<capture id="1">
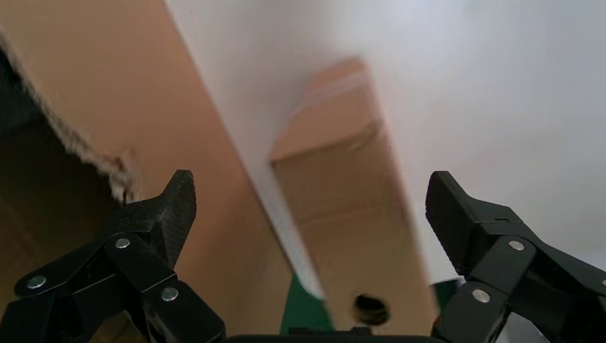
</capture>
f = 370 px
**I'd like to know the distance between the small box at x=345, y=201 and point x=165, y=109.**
I get 8.5 in.

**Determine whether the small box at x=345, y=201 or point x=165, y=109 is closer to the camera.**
Going with the small box at x=345, y=201.

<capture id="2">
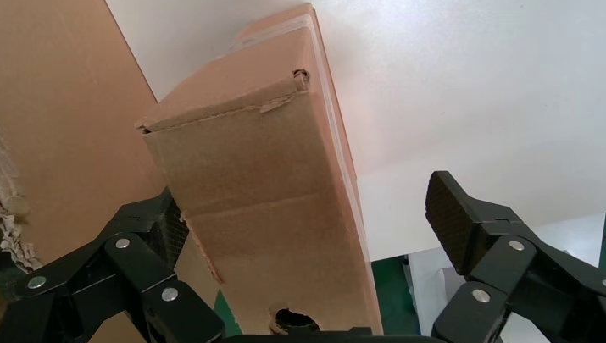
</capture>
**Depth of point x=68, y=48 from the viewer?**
Roughly 9.6 in from the viewpoint.

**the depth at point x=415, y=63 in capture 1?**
That's 14.1 in.

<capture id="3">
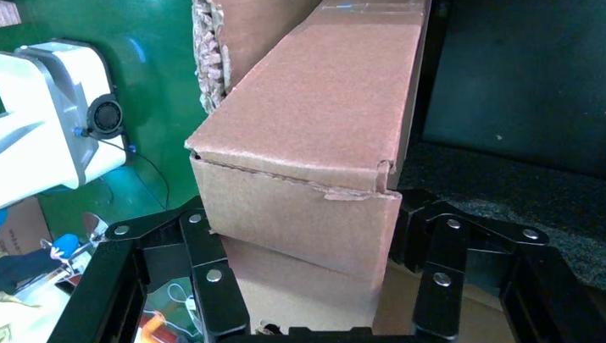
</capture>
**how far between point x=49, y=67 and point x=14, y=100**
Roughly 11.3 in in a straight line.

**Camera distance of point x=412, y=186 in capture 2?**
Maybe 15.7 in.

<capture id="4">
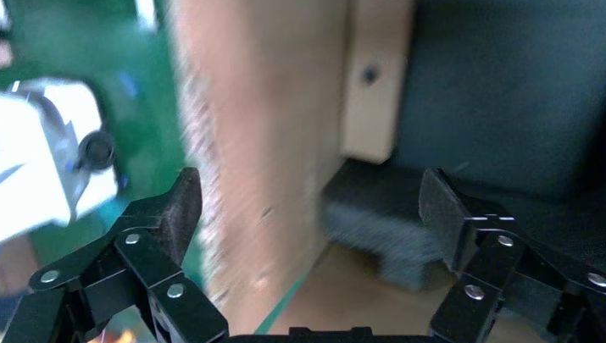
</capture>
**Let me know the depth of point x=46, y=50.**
I'd estimate 67.8 in.

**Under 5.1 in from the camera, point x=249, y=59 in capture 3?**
no

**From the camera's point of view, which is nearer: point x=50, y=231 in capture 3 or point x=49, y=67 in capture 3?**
Point x=49, y=67 in capture 3 is in front.

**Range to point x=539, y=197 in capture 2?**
15.9 in or so.

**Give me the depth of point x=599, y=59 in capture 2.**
It's 12.7 in away.

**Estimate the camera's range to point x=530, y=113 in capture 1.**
It's roughly 14.6 in from the lens.

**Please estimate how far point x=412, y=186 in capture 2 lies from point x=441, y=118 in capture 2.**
About 3.2 in apart.

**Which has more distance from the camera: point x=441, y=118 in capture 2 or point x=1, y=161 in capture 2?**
Point x=441, y=118 in capture 2 is farther.

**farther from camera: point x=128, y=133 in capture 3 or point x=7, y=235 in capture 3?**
That's point x=7, y=235 in capture 3.

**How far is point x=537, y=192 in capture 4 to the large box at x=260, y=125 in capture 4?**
Looks like 11.2 in.

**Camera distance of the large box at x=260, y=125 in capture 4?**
10.7 in, roughly.

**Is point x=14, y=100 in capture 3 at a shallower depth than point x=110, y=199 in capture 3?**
yes

